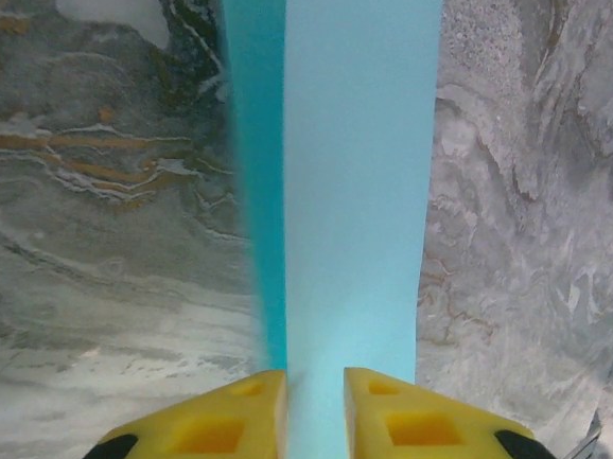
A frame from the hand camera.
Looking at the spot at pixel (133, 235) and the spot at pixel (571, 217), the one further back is the spot at pixel (571, 217).
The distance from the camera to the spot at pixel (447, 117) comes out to 162mm.
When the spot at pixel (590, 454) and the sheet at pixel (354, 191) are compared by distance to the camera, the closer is the sheet at pixel (354, 191).
